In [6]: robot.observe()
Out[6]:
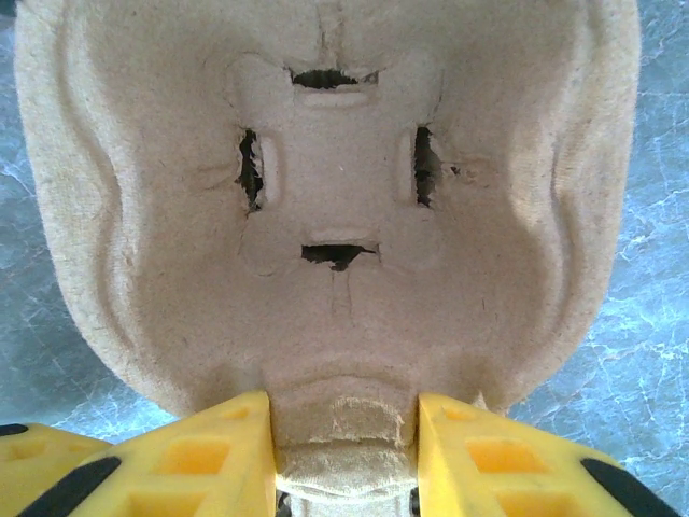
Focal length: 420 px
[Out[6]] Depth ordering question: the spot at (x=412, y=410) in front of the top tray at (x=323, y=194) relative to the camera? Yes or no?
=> yes
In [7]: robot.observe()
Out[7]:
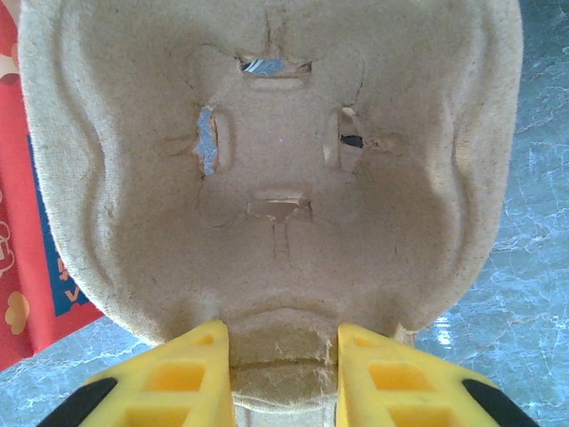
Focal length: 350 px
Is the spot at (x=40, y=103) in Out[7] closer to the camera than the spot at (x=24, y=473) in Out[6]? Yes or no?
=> yes
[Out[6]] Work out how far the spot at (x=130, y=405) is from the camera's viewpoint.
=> 19.0 cm
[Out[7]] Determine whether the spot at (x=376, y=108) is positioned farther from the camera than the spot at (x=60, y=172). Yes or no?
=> yes
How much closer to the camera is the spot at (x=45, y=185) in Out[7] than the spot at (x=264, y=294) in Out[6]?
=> 3.0 cm
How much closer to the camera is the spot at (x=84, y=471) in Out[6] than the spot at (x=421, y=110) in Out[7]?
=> 2.4 cm
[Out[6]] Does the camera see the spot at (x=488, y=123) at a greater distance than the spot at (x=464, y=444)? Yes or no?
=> yes
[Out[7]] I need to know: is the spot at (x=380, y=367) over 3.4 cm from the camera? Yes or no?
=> yes
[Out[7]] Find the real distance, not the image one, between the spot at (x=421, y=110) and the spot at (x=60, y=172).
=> 8.4 cm
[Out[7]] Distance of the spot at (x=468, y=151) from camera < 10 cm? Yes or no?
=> yes
